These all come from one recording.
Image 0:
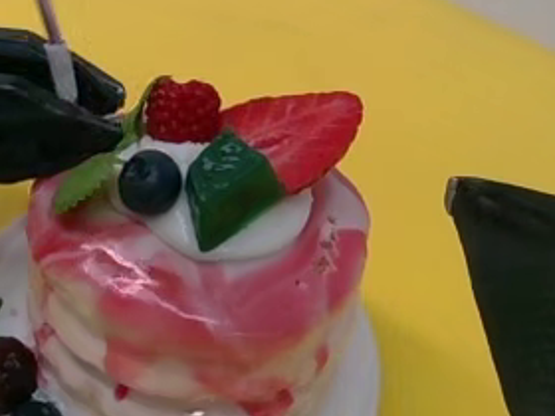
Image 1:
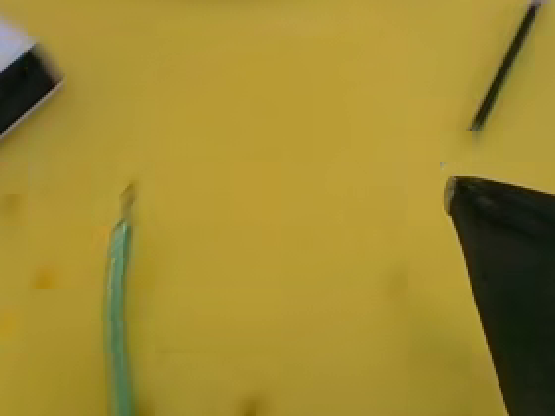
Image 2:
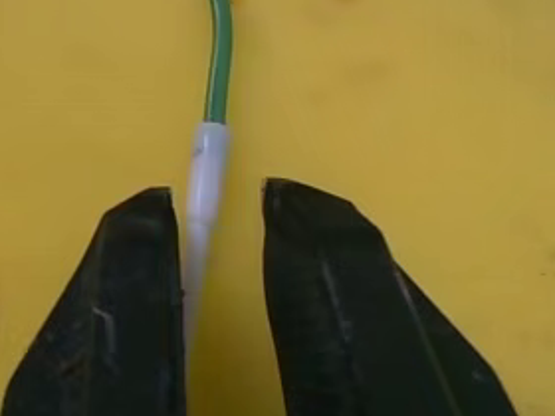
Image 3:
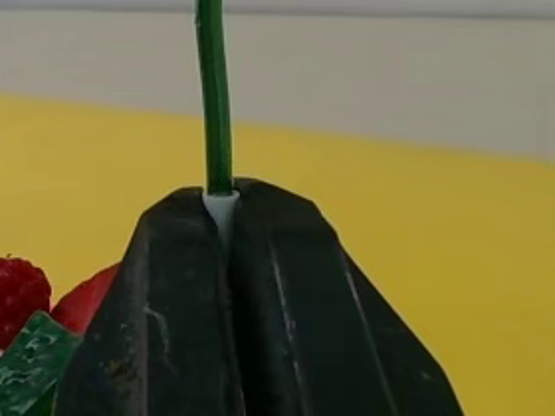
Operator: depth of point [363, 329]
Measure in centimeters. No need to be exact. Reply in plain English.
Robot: Maybe 7 cm.
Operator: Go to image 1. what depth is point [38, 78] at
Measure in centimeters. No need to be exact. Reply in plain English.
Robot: 17 cm from the camera.
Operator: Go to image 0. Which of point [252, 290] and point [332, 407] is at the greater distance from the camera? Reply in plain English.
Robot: The more distant is point [332, 407].
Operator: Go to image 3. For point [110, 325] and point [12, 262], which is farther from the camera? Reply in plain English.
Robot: Point [12, 262] lies farther out.
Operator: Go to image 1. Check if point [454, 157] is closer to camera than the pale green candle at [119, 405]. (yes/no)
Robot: No.
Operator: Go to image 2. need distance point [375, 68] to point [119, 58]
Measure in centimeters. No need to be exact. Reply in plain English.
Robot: It's about 4 cm.
